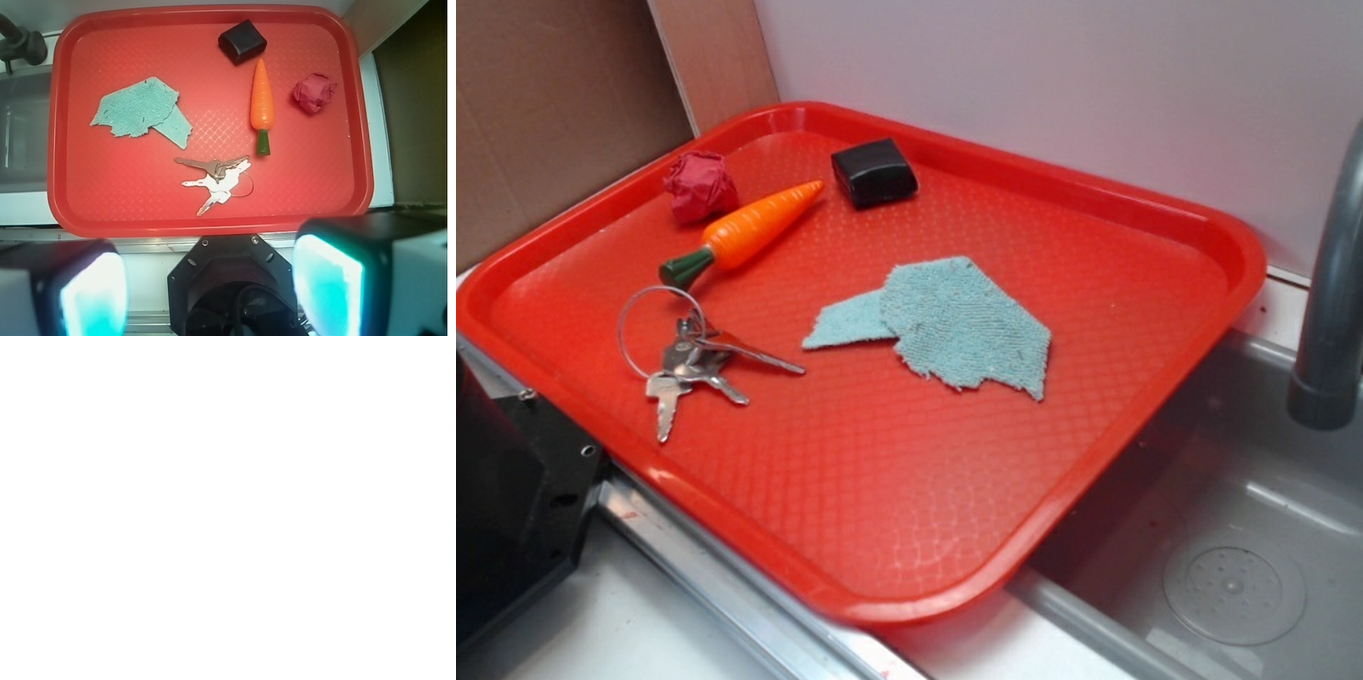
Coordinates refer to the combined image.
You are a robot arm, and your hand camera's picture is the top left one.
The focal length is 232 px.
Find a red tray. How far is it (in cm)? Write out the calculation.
Location: (125, 206)
Edge pixels: (50, 126), (365, 114)
Apparent size = sqrt((365 - 50)^2 + (126 - 114)^2) = 315 px
Physical size: about 40.2 cm
Distance from the camera = focal length * physical size / apparent size = 232 * 40.2 / 315 = 29.6 cm
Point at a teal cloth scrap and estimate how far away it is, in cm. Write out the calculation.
Location: (144, 113)
Edge pixels: (101, 100), (184, 116)
Apparent size = sqrt((184 - 101)^2 + (116 - 100)^2) = 85 px
Physical size: about 11.0 cm
Distance from the camera = focal length * physical size / apparent size = 232 * 11.0 / 85 = 30.0 cm
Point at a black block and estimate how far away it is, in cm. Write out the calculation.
Location: (241, 40)
Edge pixels: (226, 55), (257, 30)
Apparent size = sqrt((257 - 226)^2 + (55 - 30)^2) = 40 px
Physical size: about 4.9 cm
Distance from the camera = focal length * physical size / apparent size = 232 * 4.9 / 40 = 28.4 cm
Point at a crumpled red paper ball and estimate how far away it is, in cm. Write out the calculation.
Location: (314, 92)
Edge pixels: (298, 105), (329, 78)
Apparent size = sqrt((329 - 298)^2 + (105 - 78)^2) = 41 px
Physical size: about 4.6 cm
Distance from the camera = focal length * physical size / apparent size = 232 * 4.6 / 41 = 26.0 cm
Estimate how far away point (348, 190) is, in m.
0.29
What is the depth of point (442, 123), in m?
0.22
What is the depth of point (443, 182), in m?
0.23
